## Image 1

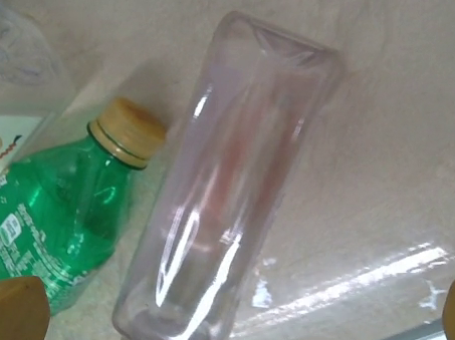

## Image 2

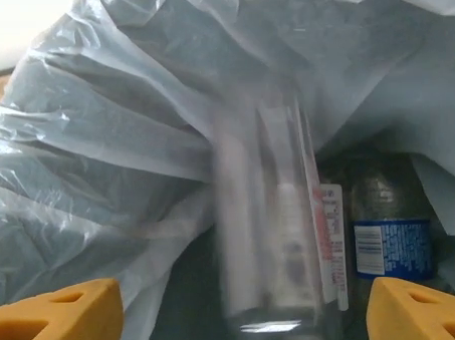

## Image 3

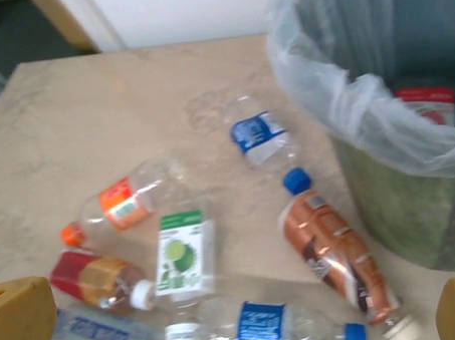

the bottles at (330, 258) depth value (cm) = 37
